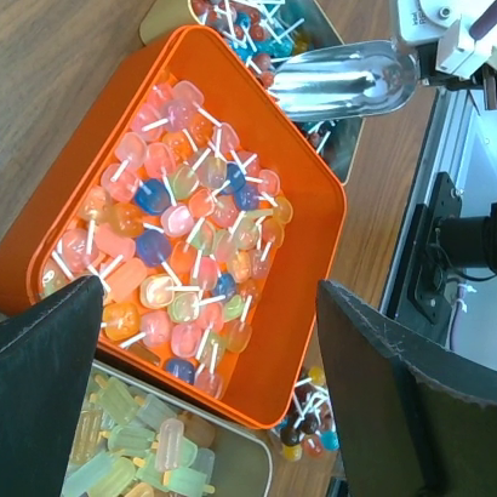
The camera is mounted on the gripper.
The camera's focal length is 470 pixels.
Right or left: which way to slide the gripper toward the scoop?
right
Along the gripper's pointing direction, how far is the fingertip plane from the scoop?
23.6 cm
